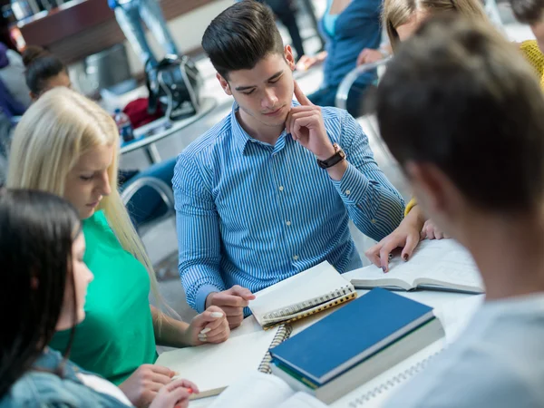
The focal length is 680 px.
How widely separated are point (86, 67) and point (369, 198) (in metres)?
6.06

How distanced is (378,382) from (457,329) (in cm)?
20

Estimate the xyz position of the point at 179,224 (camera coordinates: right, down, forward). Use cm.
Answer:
(-28, 6, 204)

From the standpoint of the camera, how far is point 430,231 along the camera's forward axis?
1671 millimetres

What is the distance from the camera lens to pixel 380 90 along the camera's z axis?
2.47 feet

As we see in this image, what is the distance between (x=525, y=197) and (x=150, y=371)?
3.07 ft

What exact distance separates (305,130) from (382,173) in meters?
0.30

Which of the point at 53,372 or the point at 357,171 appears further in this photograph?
the point at 357,171

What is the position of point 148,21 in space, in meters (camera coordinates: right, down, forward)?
(-0.94, -1.38, 5.15)

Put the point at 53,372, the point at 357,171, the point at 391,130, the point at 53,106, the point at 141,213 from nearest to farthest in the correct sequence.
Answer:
the point at 391,130 < the point at 53,372 < the point at 53,106 < the point at 357,171 < the point at 141,213

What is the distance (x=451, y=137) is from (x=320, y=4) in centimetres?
892

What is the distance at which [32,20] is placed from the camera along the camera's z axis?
8.04 m

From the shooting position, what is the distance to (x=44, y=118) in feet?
4.98

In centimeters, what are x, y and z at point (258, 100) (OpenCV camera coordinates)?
(-4, -29, 188)

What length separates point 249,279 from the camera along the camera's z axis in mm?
2045

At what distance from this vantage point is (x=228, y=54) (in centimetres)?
187

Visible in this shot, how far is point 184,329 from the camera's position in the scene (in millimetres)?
1725

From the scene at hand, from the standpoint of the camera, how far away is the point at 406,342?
1217 millimetres

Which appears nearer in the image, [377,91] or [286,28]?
[377,91]

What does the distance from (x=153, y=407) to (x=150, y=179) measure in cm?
195

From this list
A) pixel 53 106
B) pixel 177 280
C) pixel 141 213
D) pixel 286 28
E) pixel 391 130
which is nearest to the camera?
pixel 391 130

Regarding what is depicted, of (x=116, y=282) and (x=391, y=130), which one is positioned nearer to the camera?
(x=391, y=130)

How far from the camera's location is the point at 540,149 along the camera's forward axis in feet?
2.26
